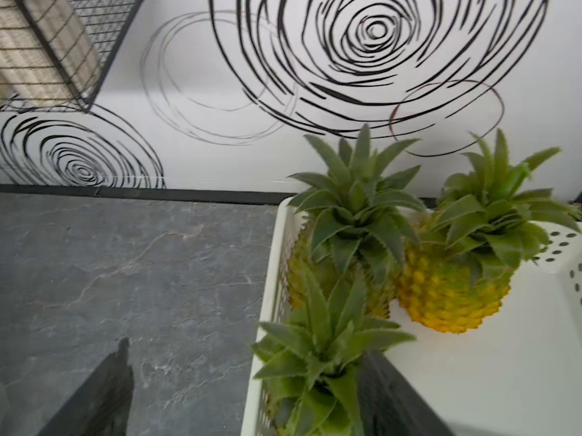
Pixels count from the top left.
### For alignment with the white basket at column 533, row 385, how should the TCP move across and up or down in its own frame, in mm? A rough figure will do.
Right by 285 mm / down by 246 mm

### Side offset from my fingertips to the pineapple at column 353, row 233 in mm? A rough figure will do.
Right by 81 mm

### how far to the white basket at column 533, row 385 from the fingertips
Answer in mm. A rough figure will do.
408 mm

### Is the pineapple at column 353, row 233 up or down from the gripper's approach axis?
Down

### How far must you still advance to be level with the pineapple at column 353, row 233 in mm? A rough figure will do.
155 mm

